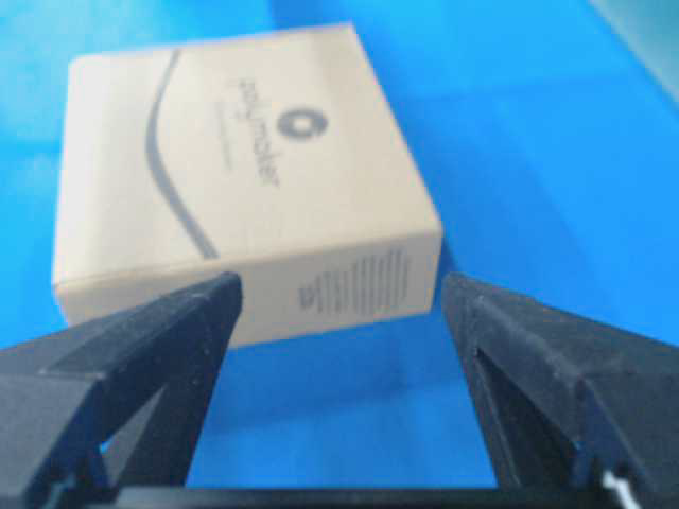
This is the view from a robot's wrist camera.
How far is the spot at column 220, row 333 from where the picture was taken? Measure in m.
Approx. 0.143 metres.
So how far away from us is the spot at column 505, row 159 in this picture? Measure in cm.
Approx. 51.1 centimetres.
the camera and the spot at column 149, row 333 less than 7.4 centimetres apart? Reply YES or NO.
NO.
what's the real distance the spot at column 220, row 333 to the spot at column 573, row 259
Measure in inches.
Approx. 13.8 inches.
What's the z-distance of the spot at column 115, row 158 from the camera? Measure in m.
Approx. 0.414 metres.
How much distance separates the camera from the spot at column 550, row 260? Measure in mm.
Approx. 444 millimetres.
